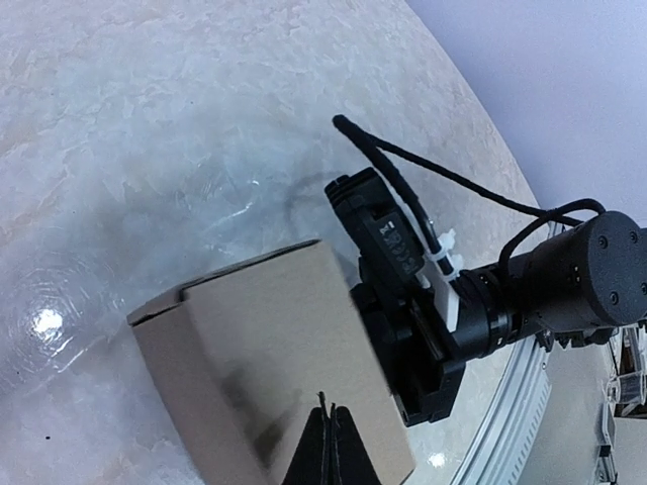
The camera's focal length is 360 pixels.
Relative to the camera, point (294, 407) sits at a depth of 10.9cm.
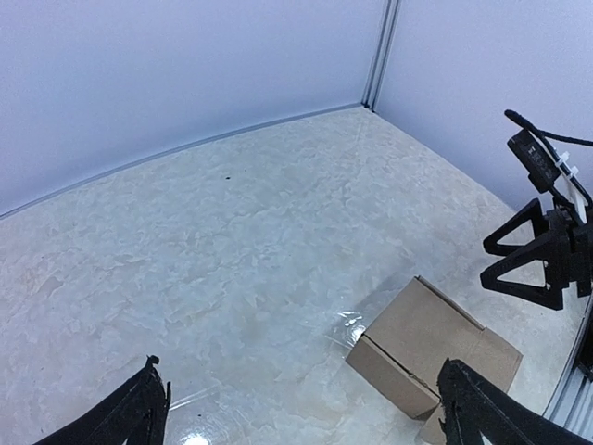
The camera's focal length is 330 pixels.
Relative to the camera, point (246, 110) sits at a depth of 65.7cm.
